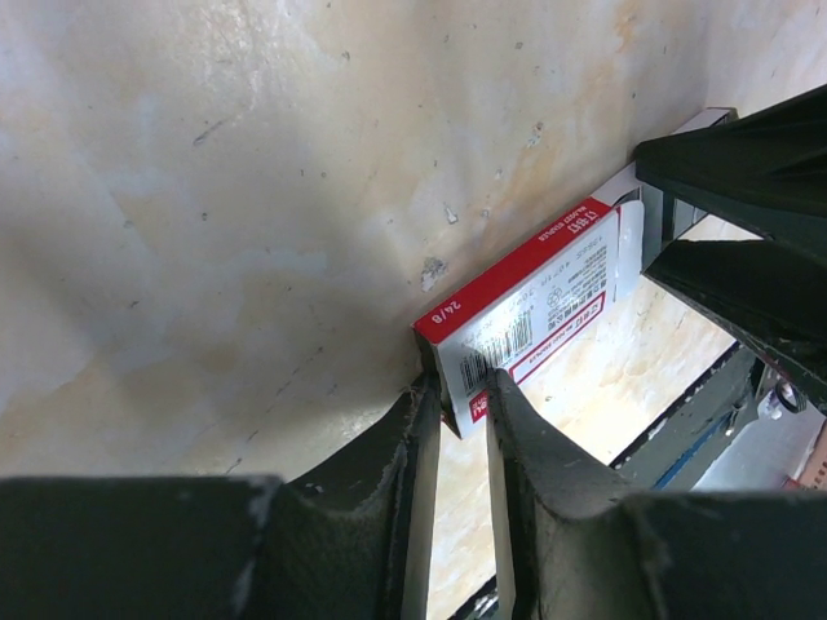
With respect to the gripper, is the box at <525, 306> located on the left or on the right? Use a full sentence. The box at <525, 306> lies to the gripper's right.
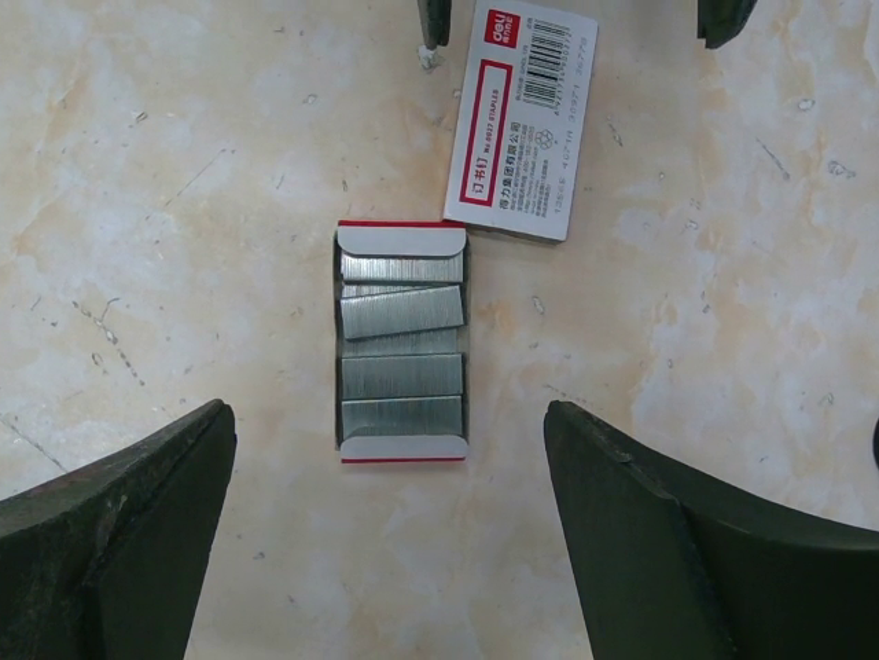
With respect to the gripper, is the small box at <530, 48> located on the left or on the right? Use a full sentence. The small box at <530, 48> lies to the gripper's right.
